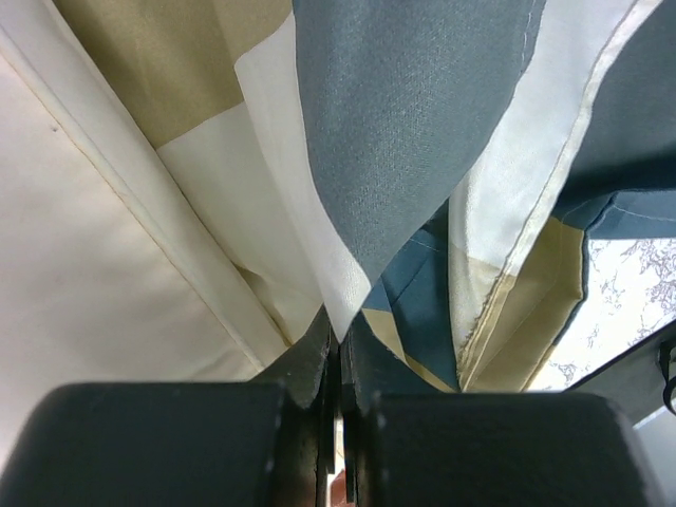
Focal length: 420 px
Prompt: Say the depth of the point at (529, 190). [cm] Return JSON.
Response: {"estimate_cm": 18.6}

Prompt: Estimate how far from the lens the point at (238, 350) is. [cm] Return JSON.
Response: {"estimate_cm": 21.2}

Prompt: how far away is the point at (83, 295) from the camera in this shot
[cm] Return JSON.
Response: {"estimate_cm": 18.2}

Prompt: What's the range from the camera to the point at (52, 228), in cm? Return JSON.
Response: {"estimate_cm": 16.6}

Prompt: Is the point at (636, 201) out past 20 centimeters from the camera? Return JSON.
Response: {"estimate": true}

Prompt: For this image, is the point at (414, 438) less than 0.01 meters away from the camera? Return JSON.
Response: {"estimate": false}

